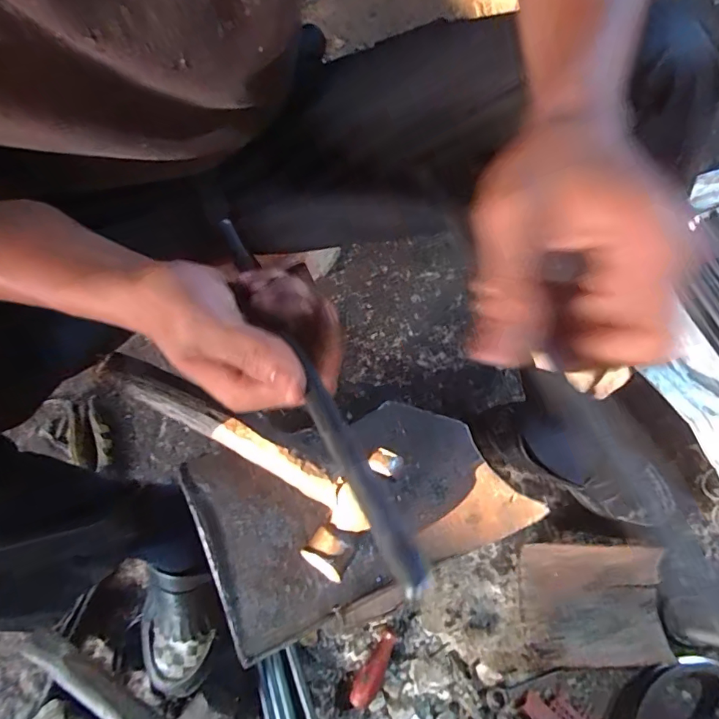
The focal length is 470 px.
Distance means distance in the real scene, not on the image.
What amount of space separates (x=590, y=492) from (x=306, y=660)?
1.401 feet

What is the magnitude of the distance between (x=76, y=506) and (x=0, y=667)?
33.8cm

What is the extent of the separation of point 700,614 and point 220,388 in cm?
72.0

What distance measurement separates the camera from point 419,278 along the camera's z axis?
733mm

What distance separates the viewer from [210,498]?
0.42 m

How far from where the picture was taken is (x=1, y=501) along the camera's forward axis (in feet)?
1.31

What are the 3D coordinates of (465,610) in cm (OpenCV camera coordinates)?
(14.2, 33.8, 61.8)

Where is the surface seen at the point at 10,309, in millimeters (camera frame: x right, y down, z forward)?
(-269, -38, 365)

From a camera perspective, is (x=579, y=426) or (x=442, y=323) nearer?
(x=579, y=426)

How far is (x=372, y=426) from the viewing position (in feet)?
1.47

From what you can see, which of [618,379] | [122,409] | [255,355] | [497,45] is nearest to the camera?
[255,355]

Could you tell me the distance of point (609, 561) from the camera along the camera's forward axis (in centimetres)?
62.6

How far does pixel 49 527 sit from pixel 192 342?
331 mm

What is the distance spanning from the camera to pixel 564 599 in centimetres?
60.9

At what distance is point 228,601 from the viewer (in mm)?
401

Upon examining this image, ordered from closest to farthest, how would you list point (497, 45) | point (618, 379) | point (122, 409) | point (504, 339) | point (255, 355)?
point (504, 339), point (255, 355), point (497, 45), point (618, 379), point (122, 409)

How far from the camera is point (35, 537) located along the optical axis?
0.41m

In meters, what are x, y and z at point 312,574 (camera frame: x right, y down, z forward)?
(-0.042, 0.191, 0.412)

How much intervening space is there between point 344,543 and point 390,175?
31.0cm

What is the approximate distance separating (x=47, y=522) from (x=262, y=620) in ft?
0.71

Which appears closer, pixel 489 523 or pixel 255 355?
pixel 255 355

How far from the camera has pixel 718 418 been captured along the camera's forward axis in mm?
631
